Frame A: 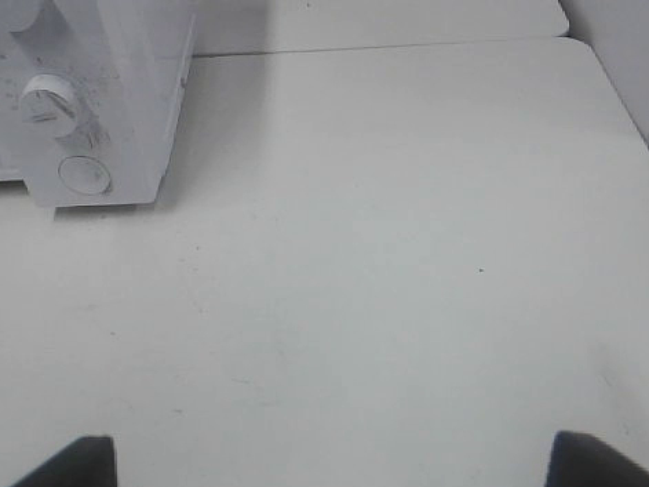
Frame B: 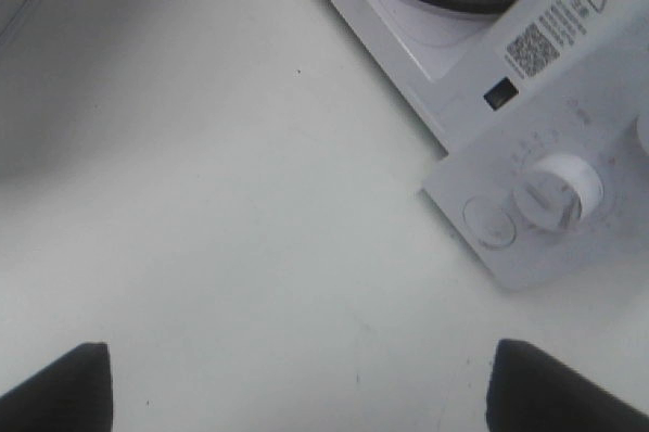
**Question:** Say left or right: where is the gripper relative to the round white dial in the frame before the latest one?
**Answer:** right

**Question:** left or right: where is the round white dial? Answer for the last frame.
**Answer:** right

